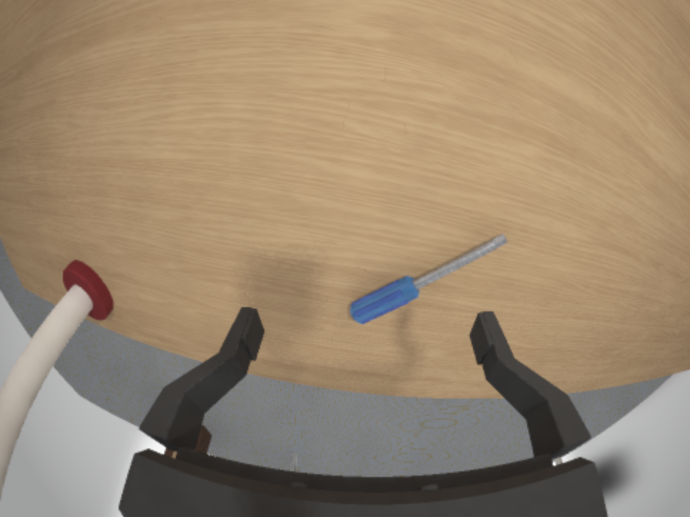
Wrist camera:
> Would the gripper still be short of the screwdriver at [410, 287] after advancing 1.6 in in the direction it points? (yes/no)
Yes.
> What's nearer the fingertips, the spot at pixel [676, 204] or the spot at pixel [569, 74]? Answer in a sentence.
Among the spot at pixel [676, 204] and the spot at pixel [569, 74], the end effector's fingertips are closer to the spot at pixel [569, 74].
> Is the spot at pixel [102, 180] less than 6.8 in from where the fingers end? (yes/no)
No.
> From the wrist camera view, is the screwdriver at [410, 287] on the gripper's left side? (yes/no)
No.
